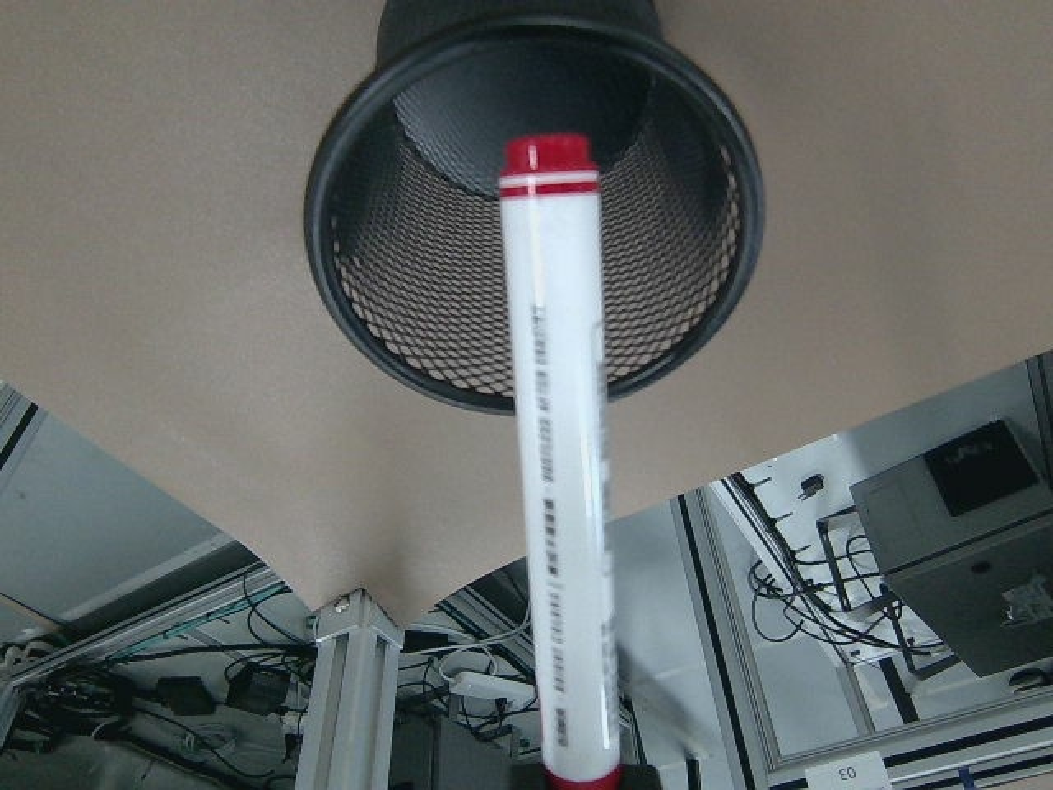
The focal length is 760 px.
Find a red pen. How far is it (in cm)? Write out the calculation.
Position in the image: (561, 443)
Opposite edges: (520, 465), (604, 460)
Apparent size = √((604 − 520)² + (465 − 460)²) = 84 px
True size ≈ 1.2 cm
Distance from the camera = focal length × true size / apparent size = 760 × 1.2 / 84 = 10.9 cm
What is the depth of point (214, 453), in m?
0.34
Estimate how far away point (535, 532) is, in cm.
11.6
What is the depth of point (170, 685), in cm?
194.9
